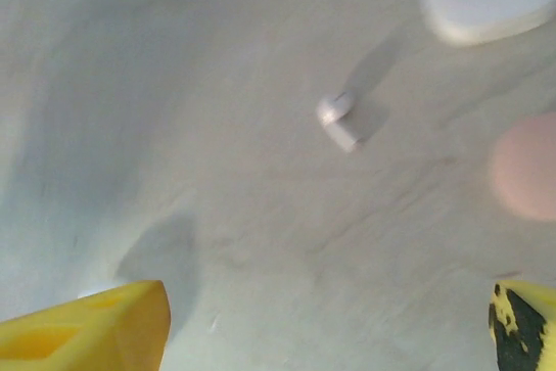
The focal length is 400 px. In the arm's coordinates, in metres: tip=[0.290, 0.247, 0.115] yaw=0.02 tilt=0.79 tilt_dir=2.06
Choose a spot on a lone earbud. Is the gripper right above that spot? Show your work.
Lone earbud: pixel (337, 119)
Going straight down, the gripper lands at: (420, 272)
Error right in the picture ≈ -0.036 m
Error up in the picture ≈ 0.076 m
Picture right, in the arm's axes = (cos(yaw), sin(yaw)) = (cos(0.02), sin(0.02)) = (1.000, 0.020)
Picture up, in the arm's axes = (-sin(yaw), cos(yaw)) = (-0.020, 1.000)
Move = error right × picture right + error up × picture up = -0.036 × (1.000, 0.020) + 0.076 × (-0.020, 1.000) = (-0.038, 0.075) m
Target = tip + move = (0.290, 0.247) + (-0.038, 0.075) = (0.252, 0.322) m
Length of the move = √((-0.038)² + 0.075²) = 0.084 m
Lined up (within 0.02 m)? 0.084 ≥ 0.02, so no
